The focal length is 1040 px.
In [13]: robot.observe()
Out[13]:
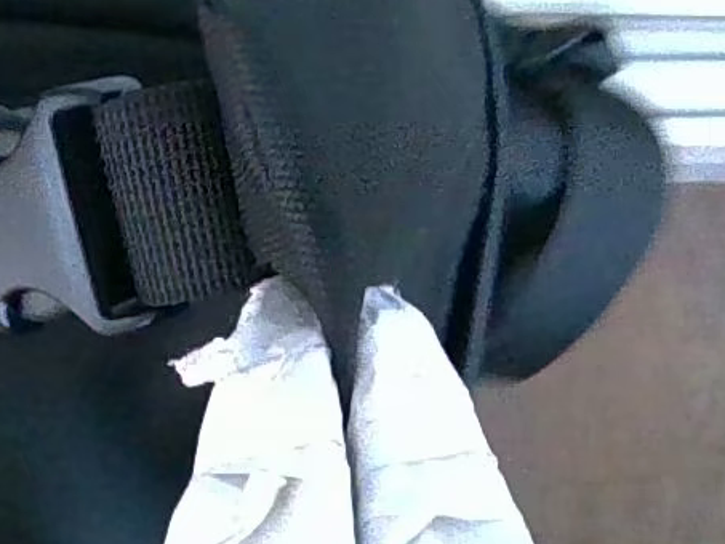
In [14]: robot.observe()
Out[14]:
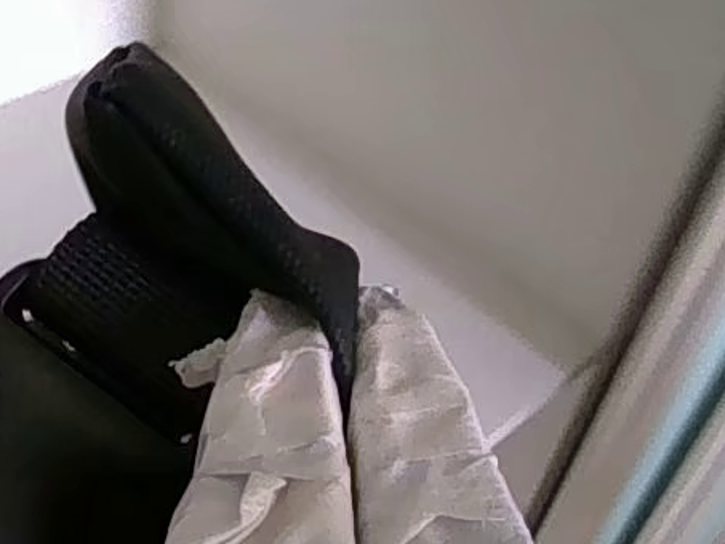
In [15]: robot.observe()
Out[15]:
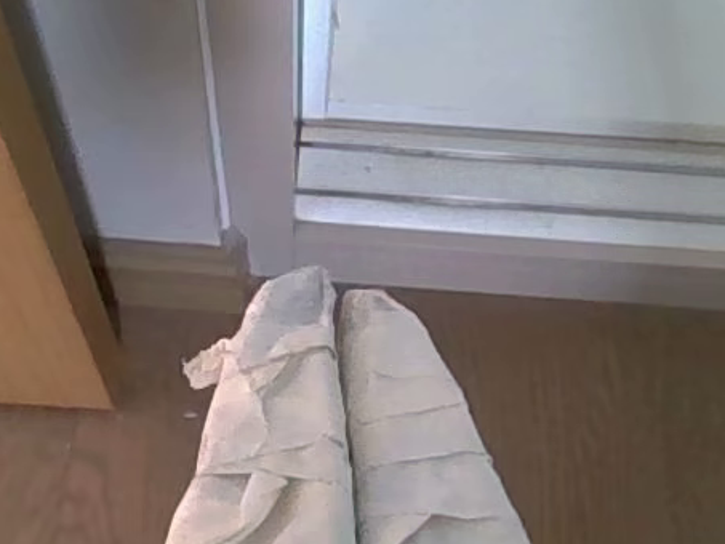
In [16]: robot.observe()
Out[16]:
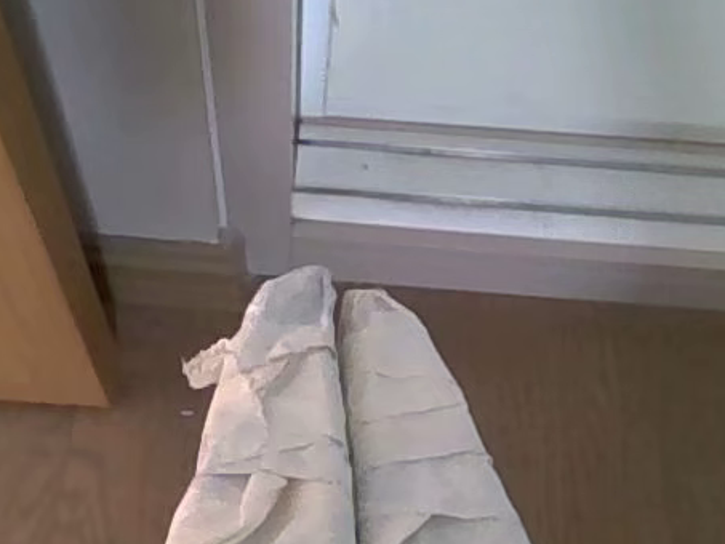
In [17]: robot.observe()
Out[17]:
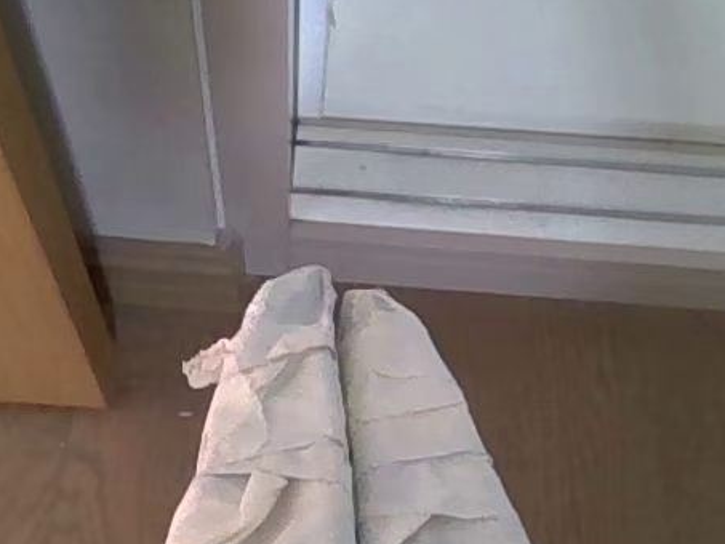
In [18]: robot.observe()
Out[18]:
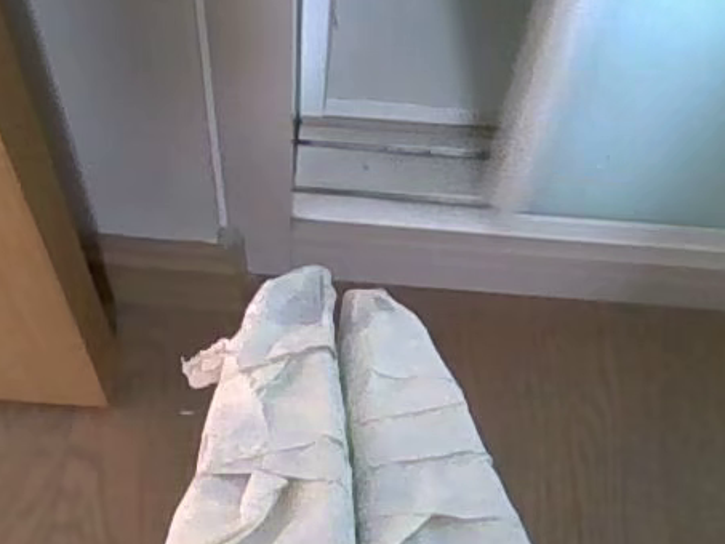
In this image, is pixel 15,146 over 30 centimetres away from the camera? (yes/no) yes
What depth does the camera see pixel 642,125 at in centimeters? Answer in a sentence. The distance between the camera and pixel 642,125 comes out to 64.3 centimetres.
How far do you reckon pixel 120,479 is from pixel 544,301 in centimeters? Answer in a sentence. The 3D distance between pixel 120,479 and pixel 544,301 comes to 33.1 centimetres.
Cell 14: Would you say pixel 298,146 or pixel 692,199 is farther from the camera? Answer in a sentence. When pixel 298,146 and pixel 692,199 are compared by camera distance, the farther is pixel 298,146.
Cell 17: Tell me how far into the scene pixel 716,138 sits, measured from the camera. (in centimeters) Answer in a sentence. The distance from the camera to pixel 716,138 is 78.4 centimetres.
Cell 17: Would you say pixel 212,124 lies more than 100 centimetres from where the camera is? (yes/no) no
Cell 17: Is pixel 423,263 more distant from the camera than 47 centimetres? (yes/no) yes
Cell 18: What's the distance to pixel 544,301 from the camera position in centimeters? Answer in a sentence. Pixel 544,301 sits 78.7 centimetres from the camera.
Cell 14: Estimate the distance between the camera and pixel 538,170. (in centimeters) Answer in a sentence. Pixel 538,170 lies at roughly 70.0 centimetres from the camera.
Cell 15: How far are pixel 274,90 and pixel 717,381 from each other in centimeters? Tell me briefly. Straight-line distance, pixel 274,90 to pixel 717,381: 39.0 centimetres.
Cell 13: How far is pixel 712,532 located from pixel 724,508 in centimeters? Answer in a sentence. The actual distance between pixel 712,532 and pixel 724,508 is close to 2.0 centimetres.
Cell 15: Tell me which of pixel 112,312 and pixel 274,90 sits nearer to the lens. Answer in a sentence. Of pixel 112,312 and pixel 274,90, the lower depth value goes to pixel 274,90.
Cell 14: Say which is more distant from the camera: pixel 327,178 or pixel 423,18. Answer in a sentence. Between pixel 423,18 and pixel 327,178, the one that lies farther from the camera is pixel 327,178.
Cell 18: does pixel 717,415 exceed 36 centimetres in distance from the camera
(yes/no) yes
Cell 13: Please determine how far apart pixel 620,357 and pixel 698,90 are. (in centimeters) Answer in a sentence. Pixel 620,357 and pixel 698,90 sit about 19.5 centimetres from each other.
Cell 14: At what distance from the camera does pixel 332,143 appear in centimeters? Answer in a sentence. The depth of pixel 332,143 is 83.8 centimetres.
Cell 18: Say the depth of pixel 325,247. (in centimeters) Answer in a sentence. From the lens, pixel 325,247 is about 74.5 centimetres away.
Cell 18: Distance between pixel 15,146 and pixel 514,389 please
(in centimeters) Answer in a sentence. The straight-line distance between pixel 15,146 and pixel 514,389 is 42.2 centimetres.
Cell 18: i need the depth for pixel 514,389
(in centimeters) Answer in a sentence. Pixel 514,389 sits 75.0 centimetres from the camera.
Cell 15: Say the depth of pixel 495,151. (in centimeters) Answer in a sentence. Pixel 495,151 lies at roughly 76.5 centimetres from the camera.
